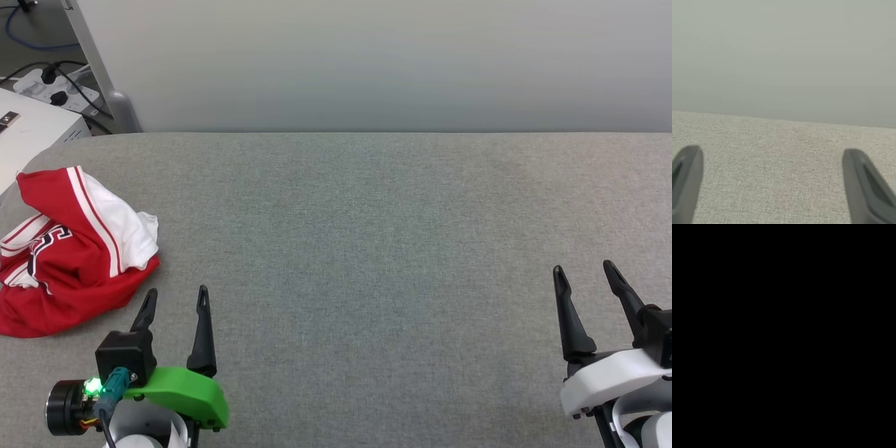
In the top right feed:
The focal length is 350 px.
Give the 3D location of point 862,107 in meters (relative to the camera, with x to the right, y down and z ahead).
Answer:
(0.131, -0.007, 0.611)

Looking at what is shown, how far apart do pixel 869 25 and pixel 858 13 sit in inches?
1.00

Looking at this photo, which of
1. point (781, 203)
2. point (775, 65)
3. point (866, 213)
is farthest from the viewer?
point (775, 65)

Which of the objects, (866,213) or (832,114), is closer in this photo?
(866,213)

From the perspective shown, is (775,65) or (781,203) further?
(775,65)

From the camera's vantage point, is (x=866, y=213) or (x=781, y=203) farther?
(x=781, y=203)

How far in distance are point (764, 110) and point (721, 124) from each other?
0.807 feet

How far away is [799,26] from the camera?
0.563 meters

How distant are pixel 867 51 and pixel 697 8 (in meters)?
0.285

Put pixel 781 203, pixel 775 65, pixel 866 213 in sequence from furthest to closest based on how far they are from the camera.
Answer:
1. pixel 775 65
2. pixel 781 203
3. pixel 866 213

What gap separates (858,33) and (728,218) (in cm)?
37.8

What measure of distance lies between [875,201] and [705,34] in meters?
0.559

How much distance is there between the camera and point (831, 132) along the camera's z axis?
408 millimetres

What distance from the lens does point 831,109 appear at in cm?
62.2

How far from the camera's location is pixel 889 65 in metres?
0.568

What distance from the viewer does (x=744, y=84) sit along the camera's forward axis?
0.632 metres

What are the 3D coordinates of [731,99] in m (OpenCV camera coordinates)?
(-0.098, -0.023, 0.652)

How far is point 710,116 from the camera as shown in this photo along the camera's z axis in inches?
16.84

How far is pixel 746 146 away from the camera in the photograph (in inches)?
14.52

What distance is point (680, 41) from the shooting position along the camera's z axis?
2.015 ft

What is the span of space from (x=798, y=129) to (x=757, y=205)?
0.135m

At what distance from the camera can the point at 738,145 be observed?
37.1 centimetres

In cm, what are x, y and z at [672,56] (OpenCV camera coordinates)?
(-20.4, -10.2, 63.2)
